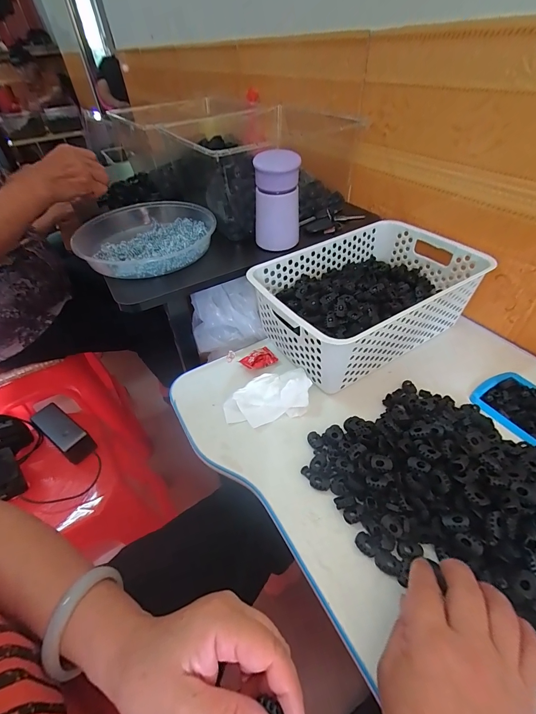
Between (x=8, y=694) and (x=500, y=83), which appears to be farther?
(x=500, y=83)

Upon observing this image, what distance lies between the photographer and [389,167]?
1.977 ft

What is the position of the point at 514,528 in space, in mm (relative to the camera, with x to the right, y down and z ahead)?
(212, 148, 290)

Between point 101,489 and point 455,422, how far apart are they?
1.878 ft

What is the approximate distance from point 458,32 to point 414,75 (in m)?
0.083

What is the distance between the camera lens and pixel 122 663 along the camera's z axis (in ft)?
0.643

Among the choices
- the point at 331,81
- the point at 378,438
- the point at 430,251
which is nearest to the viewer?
the point at 378,438

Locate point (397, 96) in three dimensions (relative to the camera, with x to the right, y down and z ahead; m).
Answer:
(0.207, -0.420, 0.543)

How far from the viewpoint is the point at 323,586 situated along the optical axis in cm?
29.8

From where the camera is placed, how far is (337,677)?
741 mm

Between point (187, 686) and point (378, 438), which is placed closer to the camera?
point (187, 686)

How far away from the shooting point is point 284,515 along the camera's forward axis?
0.343 m

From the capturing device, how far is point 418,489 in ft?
1.078

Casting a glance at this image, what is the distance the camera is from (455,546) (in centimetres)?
30.0

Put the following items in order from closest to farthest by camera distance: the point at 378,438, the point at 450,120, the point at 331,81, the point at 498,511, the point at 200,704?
the point at 200,704 < the point at 498,511 < the point at 378,438 < the point at 450,120 < the point at 331,81

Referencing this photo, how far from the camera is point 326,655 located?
775 mm

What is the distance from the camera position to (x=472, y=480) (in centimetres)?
31.6

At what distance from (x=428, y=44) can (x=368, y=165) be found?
0.598 feet

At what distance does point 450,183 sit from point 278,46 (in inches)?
23.47

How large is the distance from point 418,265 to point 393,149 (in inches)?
8.08

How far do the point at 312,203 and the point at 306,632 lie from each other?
998 mm

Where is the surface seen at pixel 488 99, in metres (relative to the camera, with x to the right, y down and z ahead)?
(0.280, -0.328, 0.433)

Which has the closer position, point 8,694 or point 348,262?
point 8,694
